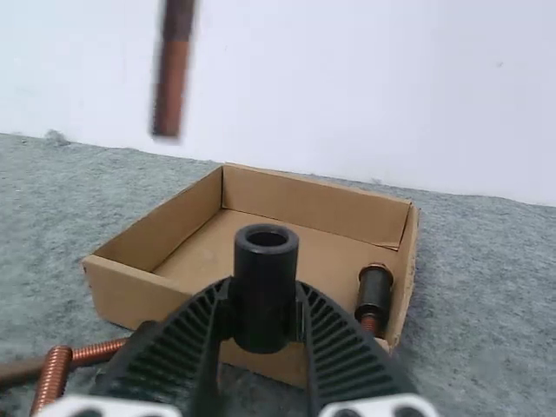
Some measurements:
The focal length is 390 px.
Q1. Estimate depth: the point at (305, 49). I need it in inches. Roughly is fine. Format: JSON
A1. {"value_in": 15}

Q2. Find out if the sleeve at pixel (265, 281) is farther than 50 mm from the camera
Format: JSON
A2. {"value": true}

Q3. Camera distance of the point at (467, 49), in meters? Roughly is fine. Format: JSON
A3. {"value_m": 0.35}

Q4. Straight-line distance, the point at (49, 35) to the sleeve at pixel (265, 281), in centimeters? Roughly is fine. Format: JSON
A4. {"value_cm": 48}

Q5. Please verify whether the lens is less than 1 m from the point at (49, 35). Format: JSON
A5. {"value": true}

